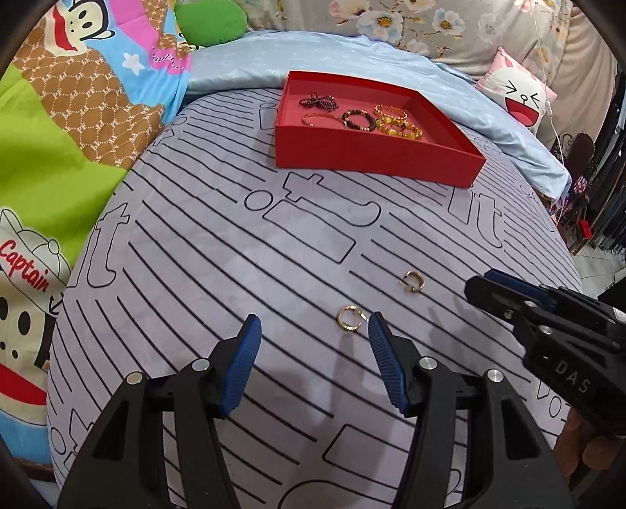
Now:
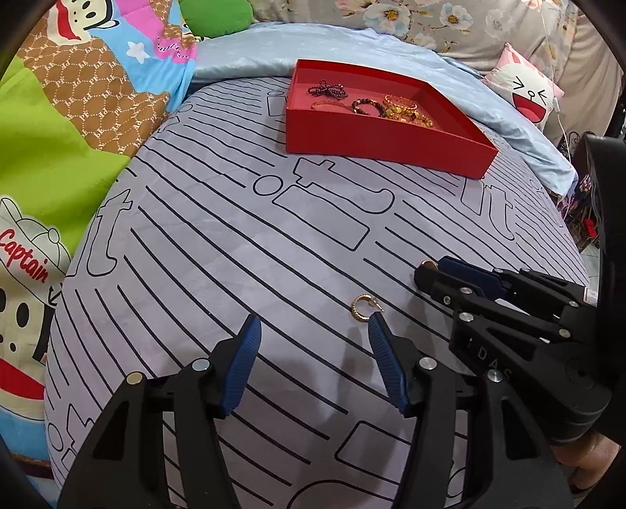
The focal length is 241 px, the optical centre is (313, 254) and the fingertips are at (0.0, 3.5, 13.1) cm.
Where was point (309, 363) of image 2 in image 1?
[297, 370]
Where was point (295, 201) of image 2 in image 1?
[284, 216]
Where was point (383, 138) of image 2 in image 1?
[371, 152]
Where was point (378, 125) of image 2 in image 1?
[367, 139]
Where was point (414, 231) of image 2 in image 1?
[399, 243]
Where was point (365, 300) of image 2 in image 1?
[350, 311]
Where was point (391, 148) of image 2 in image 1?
[379, 161]
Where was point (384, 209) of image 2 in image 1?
[371, 221]
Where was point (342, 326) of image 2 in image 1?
[329, 335]
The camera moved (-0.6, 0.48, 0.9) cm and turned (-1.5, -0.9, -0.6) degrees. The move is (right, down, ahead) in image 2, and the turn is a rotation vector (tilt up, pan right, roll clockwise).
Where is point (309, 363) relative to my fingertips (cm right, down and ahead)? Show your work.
Match in image 1: (297, 370)
Lens distortion: small
With the camera's turn undone = (297, 370) rotated by (1.5, 0.9, 0.6) degrees = (300, 362)
Disparity in x = 300 - 309 = -9 px, too small to triangulate
Estimated depth ~ 12.7 cm
Right of the camera ~ -0.2 cm
Down from the camera ~ 6.2 cm
From the fingertips = (right, down, depth) - fingertips = (-0.2, 6.2, 12.7) - (0.0, 3.5, 13.1) = (-0.2, 2.7, -0.4) cm
Would the fingertips close on that exact spot? no
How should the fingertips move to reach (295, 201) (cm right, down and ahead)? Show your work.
Match in image 1: (284, 216)
Lens distortion: small
With the camera's turn undone = (284, 216) rotated by (1.5, 0.9, 0.6) degrees = (288, 209)
Disparity in y = 209 - 201 = 8 px, too small to triangulate
Estimated depth ~ 18.8 cm
Right of the camera = (x - centre x) * depth / focal length = (295 - 313) * 18.8 / 241 = -1.4 cm
Down from the camera = (y - centre y) * depth / focal length = (201 - 254) * 18.8 / 241 = -4.1 cm
From the fingertips = (right, down, depth) - fingertips = (-1.4, -4.1, 18.8) - (0.0, 3.5, 13.1) = (-1.4, -7.6, 5.7) cm
Would the fingertips close on that exact spot? no
